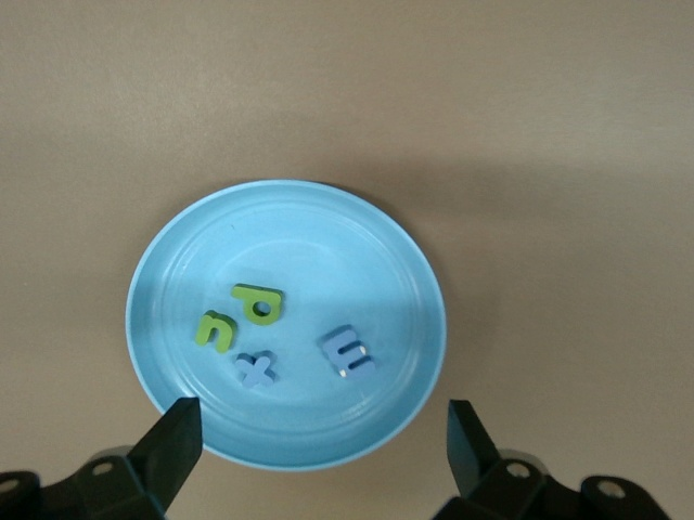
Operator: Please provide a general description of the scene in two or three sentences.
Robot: A round, light blue plate rests on a plain tan surface and holds four small letter-shaped pieces, two of them green and two of them blue. The dark jaws of a gripper are visible at the lower left and lower right of the view.
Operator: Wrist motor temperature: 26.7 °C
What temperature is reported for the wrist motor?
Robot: The reported wrist motor temperature is 26.7 °C.
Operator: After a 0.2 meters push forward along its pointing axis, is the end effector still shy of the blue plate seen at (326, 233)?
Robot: No.
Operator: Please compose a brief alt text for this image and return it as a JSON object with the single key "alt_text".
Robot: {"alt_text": "Green and blue letter shapes on a light blue plate, viewed from above between two dark gripper jaws"}
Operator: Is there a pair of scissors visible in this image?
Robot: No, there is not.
